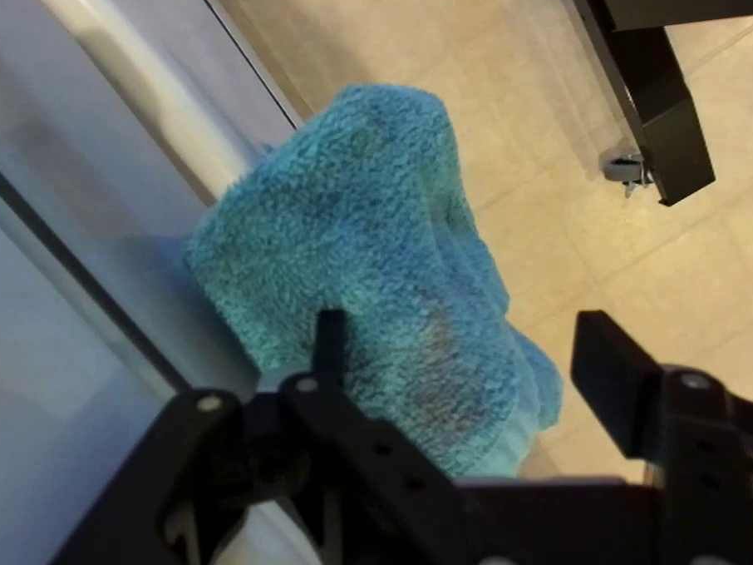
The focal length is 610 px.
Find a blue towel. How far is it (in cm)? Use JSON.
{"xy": [341, 230], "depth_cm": 15.9}
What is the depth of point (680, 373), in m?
0.127
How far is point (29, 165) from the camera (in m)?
0.163
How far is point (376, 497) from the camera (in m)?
0.085
